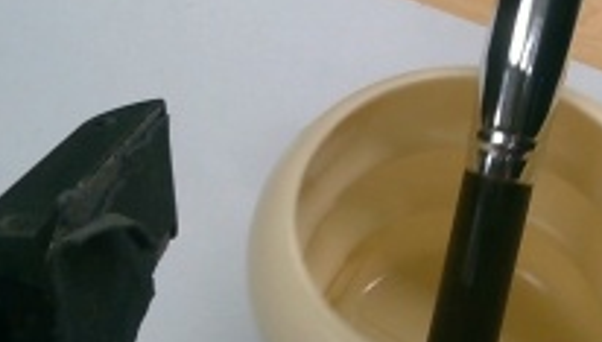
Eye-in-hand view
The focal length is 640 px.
estimated depth of the point at (390, 133) ... 7 inches
the point at (185, 109) distance from lens ... 12 inches
the point at (71, 214) z distance from camera ... 3 inches
the point at (498, 100) distance from viewpoint ... 5 inches
foreground pick, the point at (393, 103) vs the point at (156, 39) ... The point at (393, 103)
the point at (4, 153) camera depth ... 12 inches
